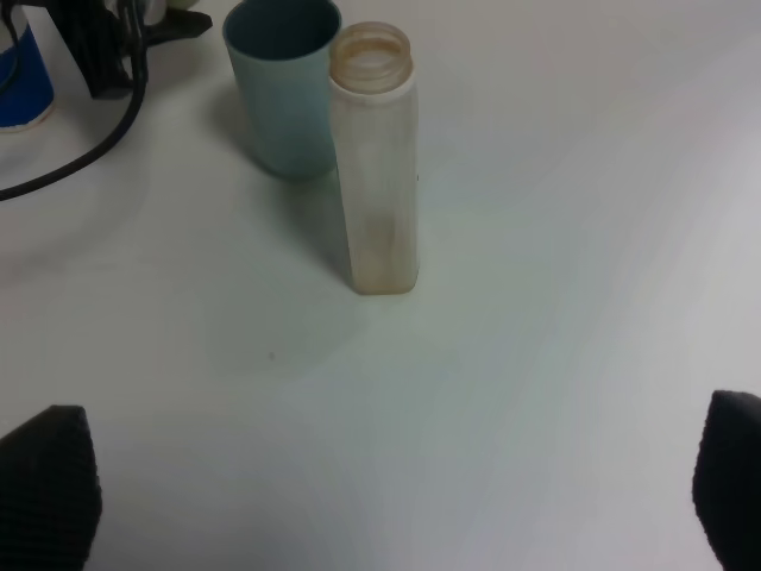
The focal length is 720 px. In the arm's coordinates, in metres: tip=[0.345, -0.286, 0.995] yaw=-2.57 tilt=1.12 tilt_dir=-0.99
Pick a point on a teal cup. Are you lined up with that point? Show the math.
Teal cup: at (282, 83)
Where the gripper would land, going straight down: below the picture
Offset right in the picture: about -0.053 m
Offset up in the picture: about 0.299 m
Picture right, in the arm's axes = (cos(yaw), sin(yaw)) = (cos(-2.57), sin(-2.57)) = (-0.841, -0.541)
Picture up, in the arm's axes = (-sin(yaw), cos(yaw)) = (0.541, -0.841)
Move = offset right * picture right + offset up * picture up = -0.053 * (-0.841, -0.541) + 0.299 * (0.541, -0.841) = (0.206, -0.223) m
New position = tip + move = (0.345, -0.286) + (0.206, -0.223) = (0.551, -0.509) m
Length of the move = sqrt(0.206^2 + (-0.223)^2) = 0.304 m
Lined up (within 0.02 m)? 0.304 >= 0.02, so no
